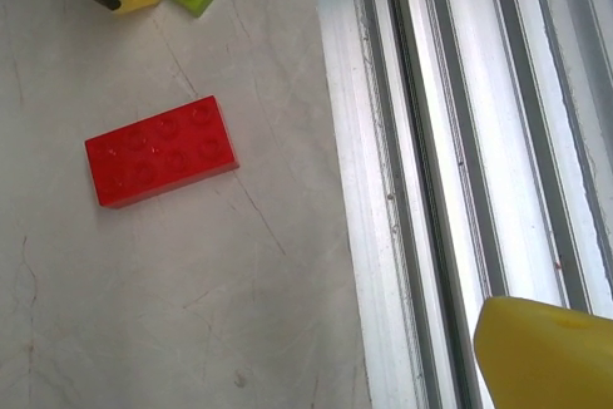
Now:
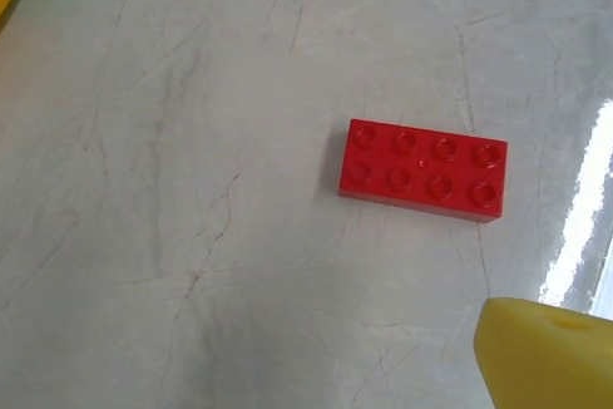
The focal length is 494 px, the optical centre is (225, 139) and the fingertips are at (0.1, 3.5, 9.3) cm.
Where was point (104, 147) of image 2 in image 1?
out of view
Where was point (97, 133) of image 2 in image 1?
out of view
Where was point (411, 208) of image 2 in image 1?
[168, 190]
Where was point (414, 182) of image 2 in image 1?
[157, 168]
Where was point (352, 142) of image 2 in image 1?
[94, 161]
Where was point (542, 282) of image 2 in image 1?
[302, 190]
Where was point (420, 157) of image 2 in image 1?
[151, 144]
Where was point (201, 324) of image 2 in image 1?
[53, 387]
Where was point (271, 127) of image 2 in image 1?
[35, 180]
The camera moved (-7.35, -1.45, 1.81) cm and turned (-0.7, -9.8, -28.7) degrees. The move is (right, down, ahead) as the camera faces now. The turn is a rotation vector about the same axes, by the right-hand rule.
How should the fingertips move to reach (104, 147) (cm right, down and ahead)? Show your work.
In image 1: out of view, so can't triangulate
Depth by eye ≈ 25.4 cm
Right of the camera = (x − centre x) × depth / focal length = (104 − 225) × 25.4 / 494 = -6.2 cm
Down from the camera = (y − centre y) × depth / focal length = (147 − 139) × 25.4 / 494 = 0.4 cm
Offset = (right, down, depth) − fingertips = (-6.2, 0.4, 25.4) − (0.1, 3.5, 9.3) = (-6.3, -3.1, 16.1) cm
Between the fingers? no
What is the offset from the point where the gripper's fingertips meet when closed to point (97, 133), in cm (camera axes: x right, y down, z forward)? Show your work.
In image 1: out of view, so can't triangulate
Depth by eye ≈ 25.7 cm
Right of the camera = (x − centre x) × depth / focal length = (97 − 225) × 25.7 / 494 = -6.7 cm
Down from the camera = (y − centre y) × depth / focal length = (133 − 139) × 25.7 / 494 = -0.3 cm
Offset = (right, down, depth) − fingertips = (-6.7, -0.3, 25.7) − (0.1, 3.5, 9.3) = (-6.8, -3.8, 16.4) cm
Between the fingers? no
